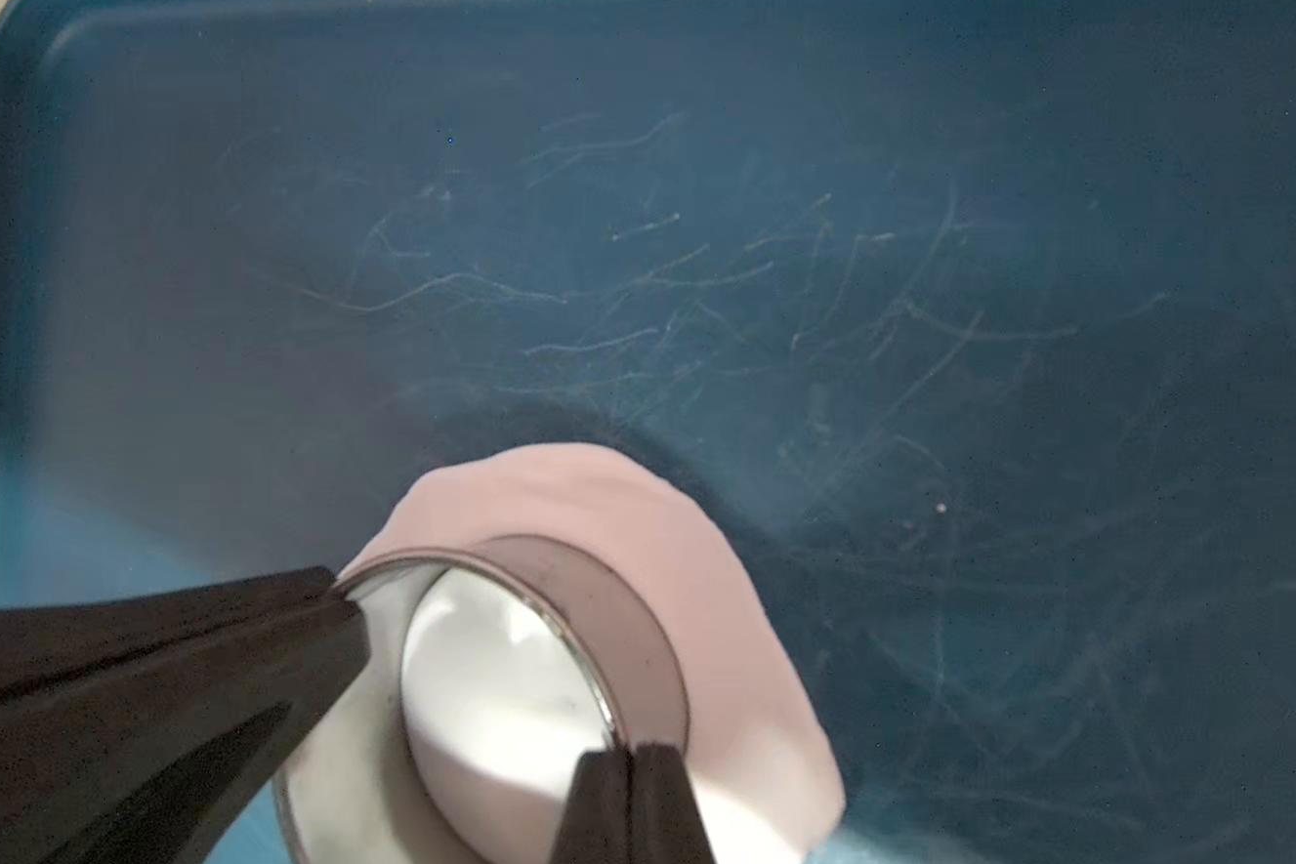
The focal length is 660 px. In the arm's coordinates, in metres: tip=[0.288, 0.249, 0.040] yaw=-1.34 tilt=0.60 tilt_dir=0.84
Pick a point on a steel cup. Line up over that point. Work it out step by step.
Steel cup: pixel (359, 824)
Where the gripper would land: (661, 749)
Error right in the image ≈ -0.058 m
Error up in the image ≈ -0.020 m
Image right, in the arm's axes = (cos(yaw), sin(yaw)) = (cos(-1.34), sin(-1.34)) = (0.229, -0.973)
Image up, in the arm's axes = (-sin(yaw), cos(yaw)) = (0.973, 0.229)
Move = error right × image right + error up × image up = -0.058 × (0.229, -0.973) + (-0.020) × (0.973, 0.229) = (-0.033, 0.052) m
Goal = tip + move = (0.288, 0.249) + (-0.033, 0.052) = (0.255, 0.301) m
Length of the move = √((-0.033)² + 0.052²) = 0.062 m
Lined up before the move (within 0.02 m)? 0.062 ≥ 0.02, so no
